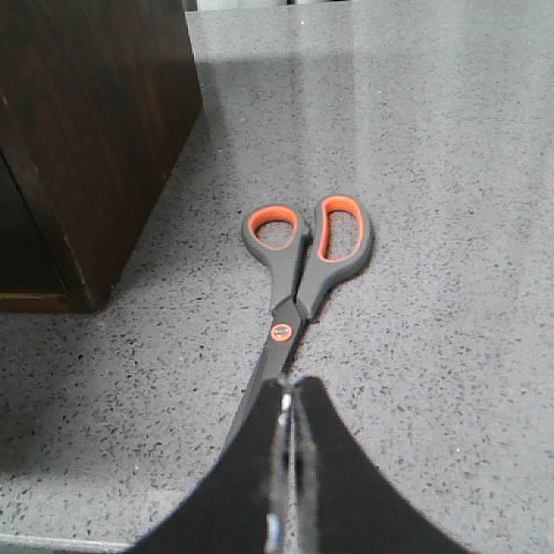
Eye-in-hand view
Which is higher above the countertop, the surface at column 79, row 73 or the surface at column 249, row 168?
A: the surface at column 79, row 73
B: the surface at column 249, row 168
A
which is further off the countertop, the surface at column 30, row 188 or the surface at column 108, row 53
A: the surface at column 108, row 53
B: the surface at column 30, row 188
A
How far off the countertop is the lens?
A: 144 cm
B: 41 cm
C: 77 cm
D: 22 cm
D
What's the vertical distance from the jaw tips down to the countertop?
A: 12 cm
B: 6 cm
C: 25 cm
A
